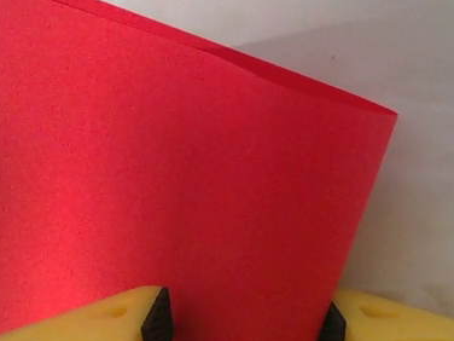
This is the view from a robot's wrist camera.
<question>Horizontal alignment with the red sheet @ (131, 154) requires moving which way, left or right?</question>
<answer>Left</answer>
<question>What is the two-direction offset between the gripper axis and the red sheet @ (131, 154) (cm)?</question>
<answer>Left: 2.3 cm, up: 2.6 cm</answer>
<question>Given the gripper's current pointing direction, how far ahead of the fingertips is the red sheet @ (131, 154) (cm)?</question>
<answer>Approximately 1.7 cm</answer>
